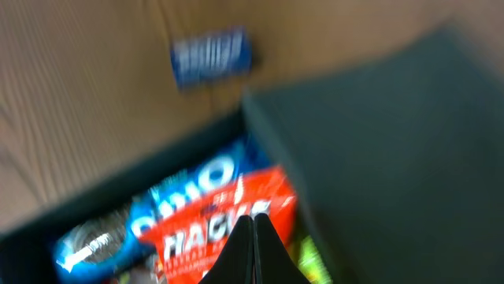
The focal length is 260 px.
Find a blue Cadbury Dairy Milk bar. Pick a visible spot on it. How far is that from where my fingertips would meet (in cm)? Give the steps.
Where the fingertips would meet: at (249, 234), depth ≈ 9.5 cm
Blue Cadbury Dairy Milk bar: at (210, 56), depth ≈ 24.2 cm
Ahead = object depth - fingertip depth = 24.2 - 9.5 = 14.7 cm
Right of the fingertips ≈ -3.7 cm
Down from the fingertips ≈ -11.5 cm
Total distance = sqrt(ahead^2 + right^2 + down^2) = sqrt(14.7^2 + (-3.7)^2 + (-11.5)^2) = 19.0 cm
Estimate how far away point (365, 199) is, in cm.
15.8
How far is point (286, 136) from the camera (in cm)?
16.1
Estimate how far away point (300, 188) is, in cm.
15.1
